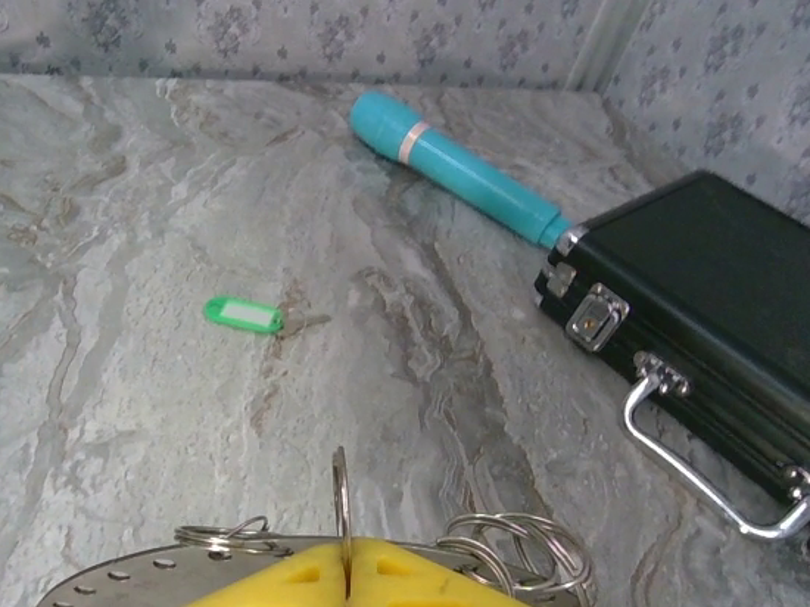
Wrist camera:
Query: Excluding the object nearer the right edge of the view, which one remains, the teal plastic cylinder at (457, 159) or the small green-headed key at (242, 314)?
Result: The small green-headed key.
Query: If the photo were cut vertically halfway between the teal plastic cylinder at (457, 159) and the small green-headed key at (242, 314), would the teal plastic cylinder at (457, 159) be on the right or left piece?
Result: Right.
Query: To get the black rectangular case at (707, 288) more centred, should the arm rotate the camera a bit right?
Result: Yes.
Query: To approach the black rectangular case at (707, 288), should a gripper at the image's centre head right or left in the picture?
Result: Right.
